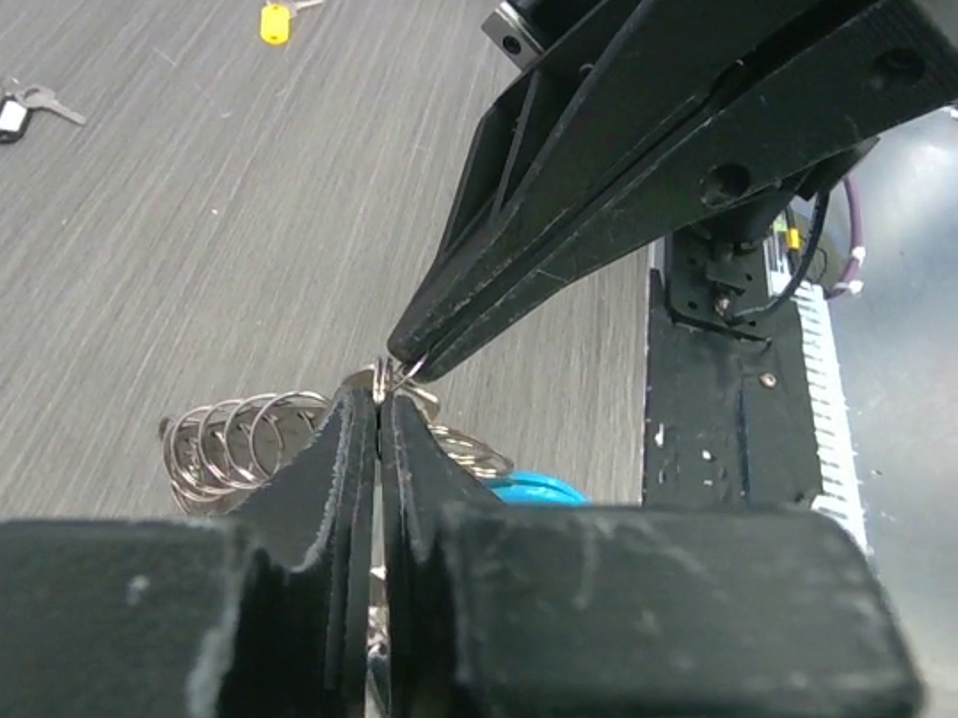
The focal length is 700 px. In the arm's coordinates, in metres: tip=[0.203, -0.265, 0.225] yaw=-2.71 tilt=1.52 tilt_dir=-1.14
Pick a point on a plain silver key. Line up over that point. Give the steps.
Plain silver key: pixel (36, 95)
Where the gripper would land: (375, 405)
Gap right in the image ≈ -0.220 m
Gap up in the image ≈ 0.344 m
Image right, in the arm's axes = (cos(yaw), sin(yaw)) = (cos(-2.71), sin(-2.71)) = (-0.908, -0.418)
Image up, in the arm's axes = (-sin(yaw), cos(yaw)) = (0.418, -0.908)
Move = gap right × image right + gap up × image up = -0.220 × (-0.908, -0.418) + 0.344 × (0.418, -0.908) = (0.344, -0.220) m
Target = tip + move = (0.203, -0.265) + (0.344, -0.220) = (0.547, -0.485) m
Distance to move = √(0.344² + (-0.220)²) = 0.408 m
Lined up before the move (within 0.02 m)? 0.408 ≥ 0.02, so no
